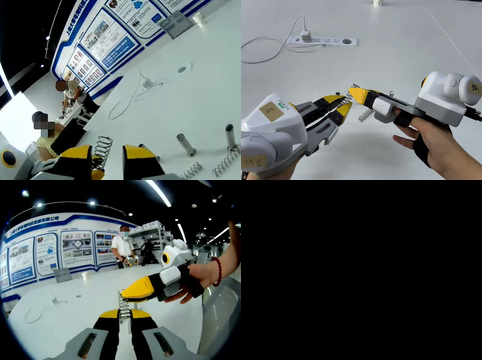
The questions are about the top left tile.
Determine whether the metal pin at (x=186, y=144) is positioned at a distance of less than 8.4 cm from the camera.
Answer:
no
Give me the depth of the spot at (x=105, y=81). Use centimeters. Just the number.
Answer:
344.2
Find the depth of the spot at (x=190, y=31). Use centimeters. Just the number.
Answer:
70.7
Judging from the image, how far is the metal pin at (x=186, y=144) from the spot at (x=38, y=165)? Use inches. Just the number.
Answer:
9.4
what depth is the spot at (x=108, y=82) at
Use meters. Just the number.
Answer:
3.392
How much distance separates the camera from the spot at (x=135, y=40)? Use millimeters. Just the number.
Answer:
2250
